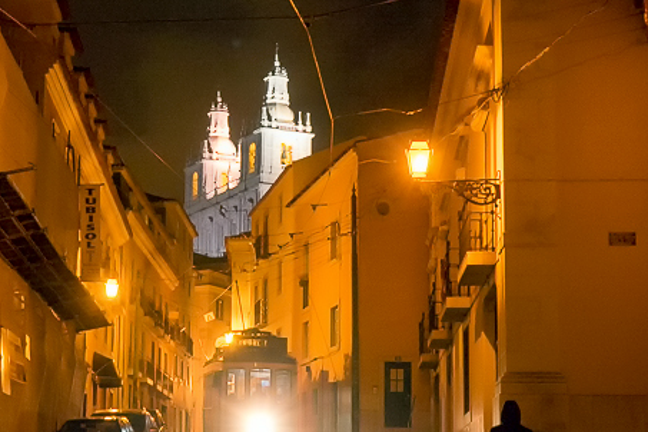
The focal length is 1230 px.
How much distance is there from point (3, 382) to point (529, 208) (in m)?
8.91

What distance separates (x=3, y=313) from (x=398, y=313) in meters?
21.8

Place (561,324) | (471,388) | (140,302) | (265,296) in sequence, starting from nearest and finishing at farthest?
(561,324), (471,388), (140,302), (265,296)

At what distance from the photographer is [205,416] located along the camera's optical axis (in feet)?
226

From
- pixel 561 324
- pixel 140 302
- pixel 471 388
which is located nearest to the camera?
pixel 561 324

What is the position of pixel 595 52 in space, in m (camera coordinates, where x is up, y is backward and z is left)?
(2.43, -18.64, -4.03)

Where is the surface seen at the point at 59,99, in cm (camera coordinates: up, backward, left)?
(294, -3083, 667)

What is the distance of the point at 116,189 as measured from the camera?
137 feet

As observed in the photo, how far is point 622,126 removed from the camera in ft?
60.9

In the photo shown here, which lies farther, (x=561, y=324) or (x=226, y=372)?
(x=226, y=372)

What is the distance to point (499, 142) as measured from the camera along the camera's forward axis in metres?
19.1

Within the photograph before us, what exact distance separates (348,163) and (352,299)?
5782mm

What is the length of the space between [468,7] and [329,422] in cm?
2619

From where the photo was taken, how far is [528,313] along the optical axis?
18.2m

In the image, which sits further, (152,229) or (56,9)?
(152,229)

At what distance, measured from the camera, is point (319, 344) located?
162 ft

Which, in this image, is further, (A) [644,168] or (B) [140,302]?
(B) [140,302]

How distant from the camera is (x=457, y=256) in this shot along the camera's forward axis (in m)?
26.0

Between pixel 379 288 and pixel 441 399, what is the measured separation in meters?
8.32

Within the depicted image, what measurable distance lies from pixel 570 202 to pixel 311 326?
3346cm

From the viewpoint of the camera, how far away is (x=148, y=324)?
50.9 metres

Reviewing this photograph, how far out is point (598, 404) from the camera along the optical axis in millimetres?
17897

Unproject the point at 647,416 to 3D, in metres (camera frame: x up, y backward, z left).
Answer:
(-2.89, -17.85, -4.63)
